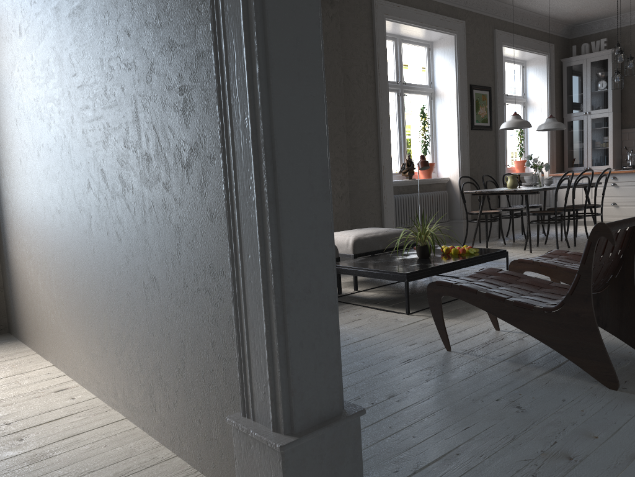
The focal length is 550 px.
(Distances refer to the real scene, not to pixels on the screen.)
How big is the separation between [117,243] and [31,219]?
4.22 feet

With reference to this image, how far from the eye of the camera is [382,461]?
1.85 m

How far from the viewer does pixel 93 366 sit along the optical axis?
2578mm

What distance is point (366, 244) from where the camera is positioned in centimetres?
477

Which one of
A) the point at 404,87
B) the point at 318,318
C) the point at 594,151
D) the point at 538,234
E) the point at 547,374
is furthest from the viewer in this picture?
the point at 594,151

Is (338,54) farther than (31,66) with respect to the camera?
Yes

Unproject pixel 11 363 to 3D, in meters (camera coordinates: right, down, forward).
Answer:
(-1.93, 0.73, 3.21)

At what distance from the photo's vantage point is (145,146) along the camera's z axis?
74.0 inches

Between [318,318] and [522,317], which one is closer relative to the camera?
[318,318]

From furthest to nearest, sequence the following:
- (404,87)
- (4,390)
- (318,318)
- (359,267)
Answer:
(404,87) > (359,267) > (4,390) > (318,318)

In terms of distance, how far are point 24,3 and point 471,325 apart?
9.95 feet

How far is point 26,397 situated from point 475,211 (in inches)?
227

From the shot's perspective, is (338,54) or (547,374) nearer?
(547,374)

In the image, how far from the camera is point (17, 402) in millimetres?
2581

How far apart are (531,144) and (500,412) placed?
26.0 ft

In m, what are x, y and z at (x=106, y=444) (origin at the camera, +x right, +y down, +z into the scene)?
(-0.89, 0.78, 2.10)

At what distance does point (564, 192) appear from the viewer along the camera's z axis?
8.99m

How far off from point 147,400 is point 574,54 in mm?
9216

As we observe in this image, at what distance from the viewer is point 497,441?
195cm

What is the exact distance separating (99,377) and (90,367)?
0.38 ft

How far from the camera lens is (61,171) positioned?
260cm

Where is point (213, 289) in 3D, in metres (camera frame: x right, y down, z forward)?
(-0.38, 0.15, 1.64)
